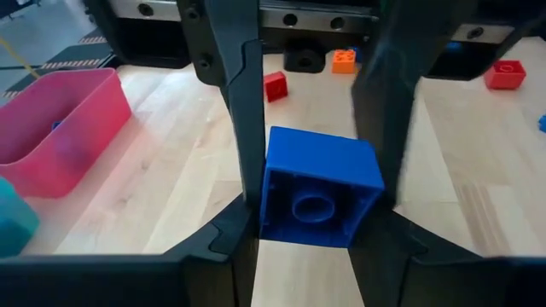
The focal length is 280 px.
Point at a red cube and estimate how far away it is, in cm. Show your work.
Pixel: (505, 75)
Edge pixels: (505, 60), (505, 89)
Apparent size = 89 - 60 = 29 px
Actual size ≈ 3.6 cm
Distance from the camera = focal length · actual size / apparent size = 280 · 3.6 / 29 = 34.8 cm
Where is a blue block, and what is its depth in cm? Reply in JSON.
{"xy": [327, 161], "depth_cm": 7.5}
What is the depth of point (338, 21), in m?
0.117
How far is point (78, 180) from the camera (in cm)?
33.2
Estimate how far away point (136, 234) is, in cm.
26.8
